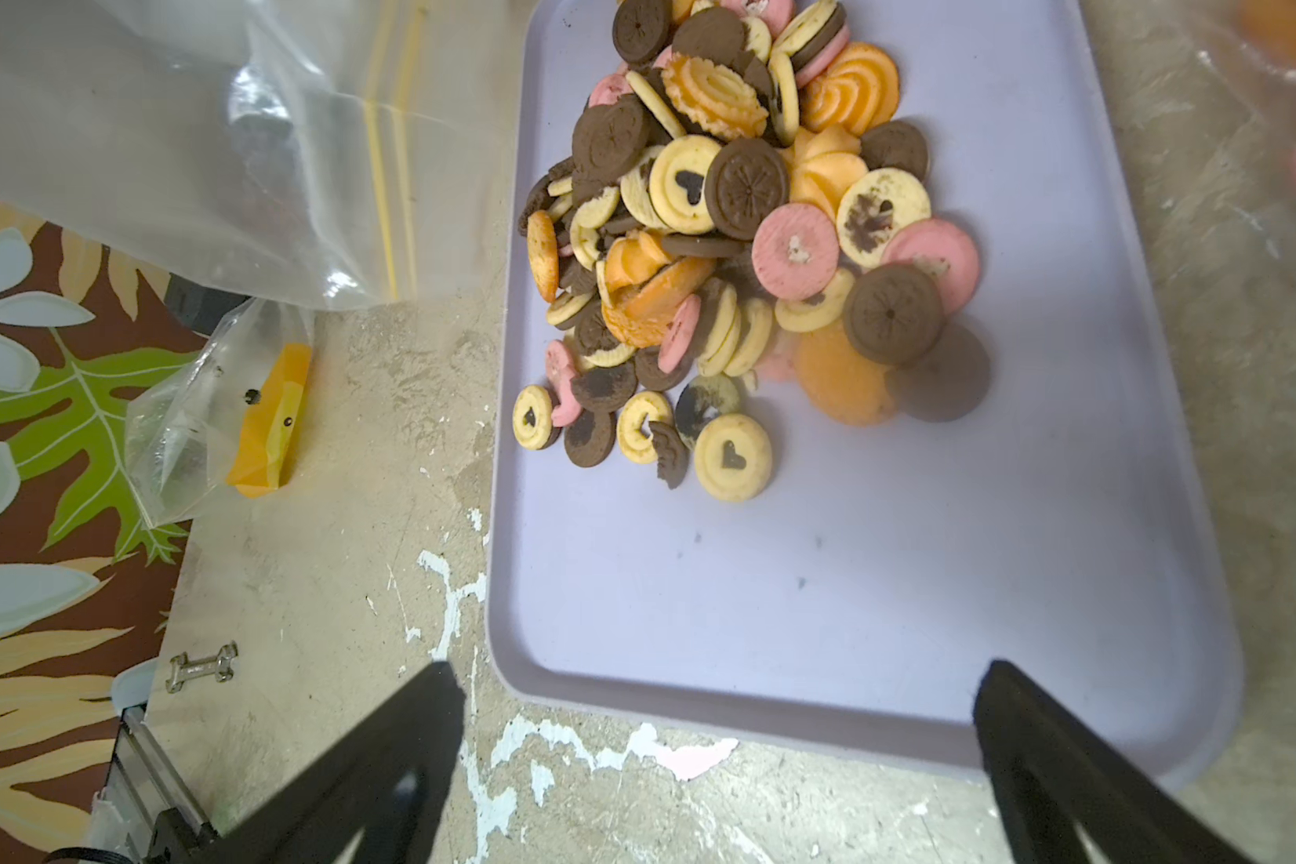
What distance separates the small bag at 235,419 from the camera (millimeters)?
398mm
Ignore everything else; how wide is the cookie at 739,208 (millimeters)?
31mm
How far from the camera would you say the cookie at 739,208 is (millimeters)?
182mm
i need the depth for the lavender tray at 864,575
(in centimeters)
17.2cm
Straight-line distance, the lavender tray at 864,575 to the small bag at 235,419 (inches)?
18.5in
